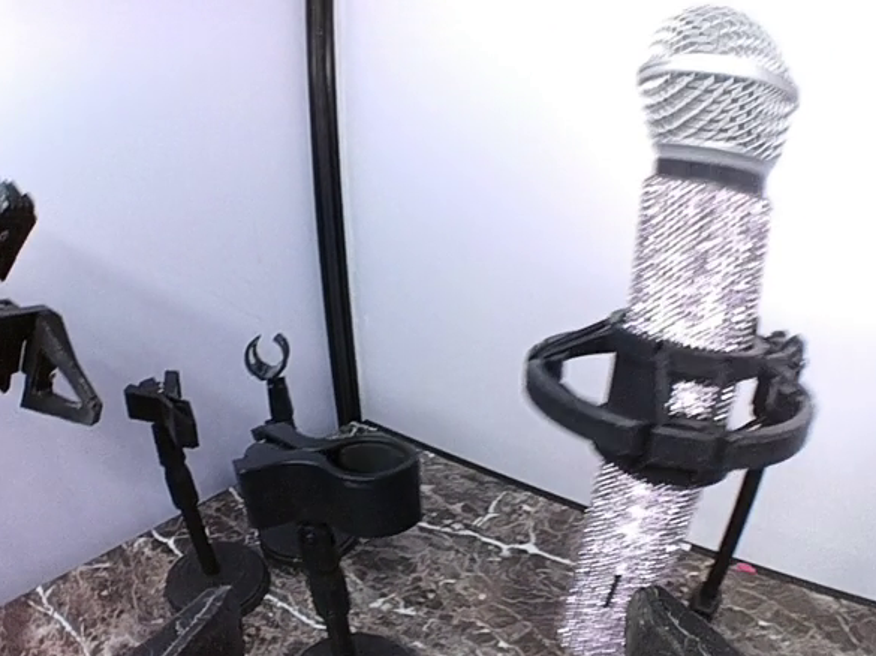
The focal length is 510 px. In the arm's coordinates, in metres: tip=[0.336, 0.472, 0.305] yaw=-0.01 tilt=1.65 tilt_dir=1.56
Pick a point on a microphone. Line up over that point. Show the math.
Microphone: pixel (721, 96)
Going straight down, the gripper lands: below the image
Offset right in the image ≈ 0.075 m
Offset up in the image ≈ 0.055 m
Image right, in the arm's axes = (cos(yaw), sin(yaw)) = (cos(-0.01), sin(-0.01)) = (1.000, -0.010)
Image up, in the arm's axes = (-sin(yaw), cos(yaw)) = (0.010, 1.000)
Move = offset right × image right + offset up × image up = 0.075 × (1.000, -0.010) + 0.055 × (0.010, 1.000) = (0.076, 0.054) m
Goal = tip + move = (0.336, 0.472) + (0.076, 0.054) = (0.412, 0.526) m
Distance to move = √(0.076² + 0.054²) = 0.093 m
Lined up already (within 0.02 m)? 0.093 ≥ 0.02, so no
